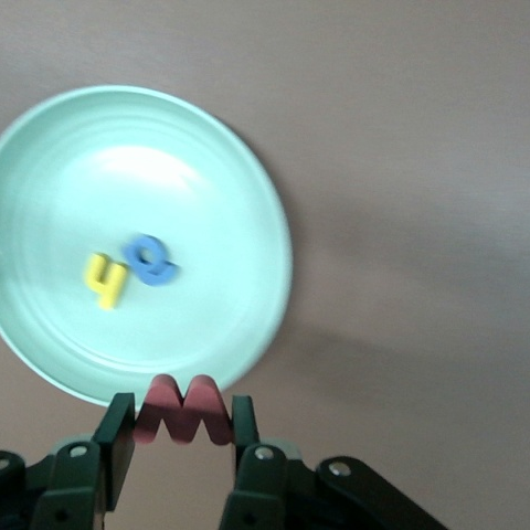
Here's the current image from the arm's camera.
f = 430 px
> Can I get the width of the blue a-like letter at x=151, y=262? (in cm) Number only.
2.5
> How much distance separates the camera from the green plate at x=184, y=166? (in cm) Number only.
25.5
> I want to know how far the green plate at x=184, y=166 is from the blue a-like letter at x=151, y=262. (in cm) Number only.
6.4
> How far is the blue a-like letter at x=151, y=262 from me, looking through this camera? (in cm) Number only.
27.5
